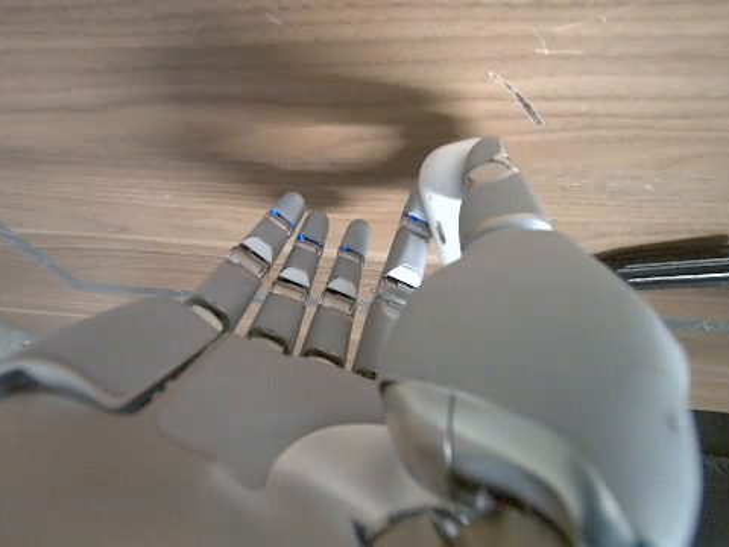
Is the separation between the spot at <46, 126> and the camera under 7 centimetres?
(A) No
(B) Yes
(A)
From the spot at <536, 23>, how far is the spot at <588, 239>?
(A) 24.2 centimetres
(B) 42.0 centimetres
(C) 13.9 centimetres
(C)
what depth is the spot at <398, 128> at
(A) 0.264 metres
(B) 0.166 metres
(B)
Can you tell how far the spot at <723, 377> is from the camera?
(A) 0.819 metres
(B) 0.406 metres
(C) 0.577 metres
(B)
